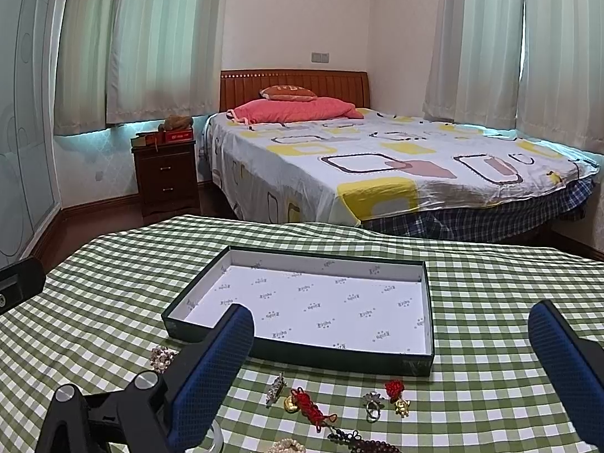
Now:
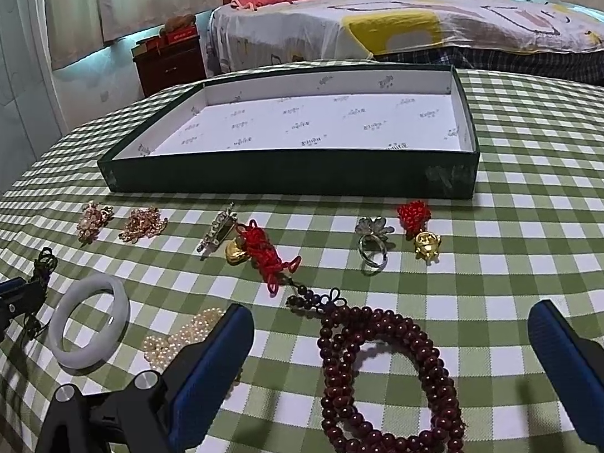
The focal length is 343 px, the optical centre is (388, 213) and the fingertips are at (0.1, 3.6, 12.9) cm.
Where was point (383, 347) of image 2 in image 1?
out of view
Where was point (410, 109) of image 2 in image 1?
[391, 297]
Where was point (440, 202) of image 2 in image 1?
[409, 378]
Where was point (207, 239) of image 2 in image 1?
[270, 395]
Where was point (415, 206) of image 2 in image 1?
[395, 384]
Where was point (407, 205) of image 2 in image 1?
[390, 381]
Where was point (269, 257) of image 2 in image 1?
[315, 412]
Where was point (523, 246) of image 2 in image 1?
[457, 406]
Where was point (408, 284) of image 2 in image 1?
[392, 427]
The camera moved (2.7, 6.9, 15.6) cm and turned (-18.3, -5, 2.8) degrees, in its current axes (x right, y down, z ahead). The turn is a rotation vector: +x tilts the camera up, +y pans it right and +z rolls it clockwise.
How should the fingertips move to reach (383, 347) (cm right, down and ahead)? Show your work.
In image 1: out of view, so can't triangulate
Estimated depth ≈ 14.0 cm
Right of the camera ≈ -0.2 cm
Down from the camera ≈ 5.8 cm
From the fingertips = (right, down, depth) - fingertips = (-0.2, 5.8, 14.0) - (0.1, 3.6, 12.9) = (-0.3, 2.2, 1.1) cm
Is that point where the fingertips would close? no
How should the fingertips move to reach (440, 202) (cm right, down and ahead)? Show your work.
In image 1: (409, 378)
Lens distortion: too large to triangulate
Estimated depth ≈ 22.0 cm
Right of the camera = (x - centre x) × depth / focal length = (440 - 388) × 22.0 / 343 = 3.3 cm
Down from the camera = (y - centre y) × depth / focal length = (202 - 213) × 22.0 / 343 = -0.7 cm
From the fingertips = (right, down, depth) - fingertips = (3.3, -0.7, 22.0) - (0.1, 3.6, 12.9) = (3.2, -4.3, 9.1) cm
Is that point where the fingertips would close? no
